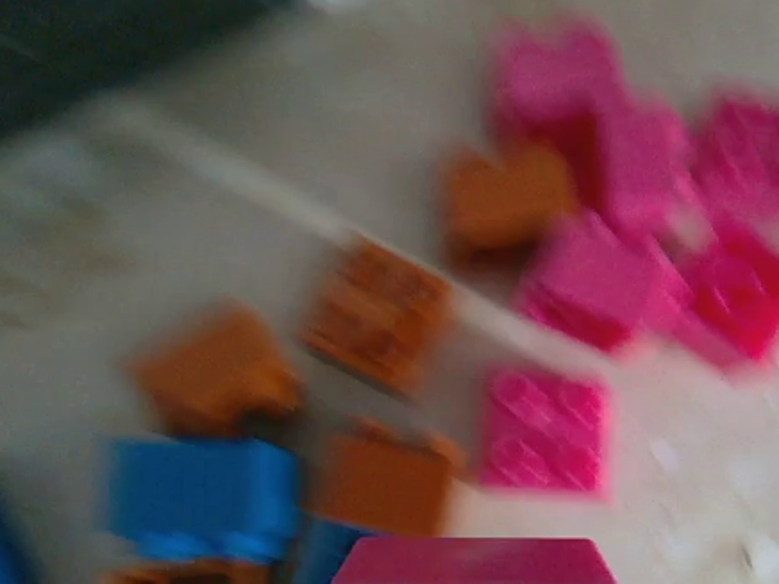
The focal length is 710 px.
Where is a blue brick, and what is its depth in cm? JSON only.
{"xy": [331, 540], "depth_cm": 16.5}
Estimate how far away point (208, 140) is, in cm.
20.3
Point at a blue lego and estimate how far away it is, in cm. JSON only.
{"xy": [188, 499], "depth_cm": 14.2}
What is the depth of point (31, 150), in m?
0.197
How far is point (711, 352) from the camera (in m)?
0.192
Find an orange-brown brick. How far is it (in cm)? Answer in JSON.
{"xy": [379, 320], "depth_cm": 17.8}
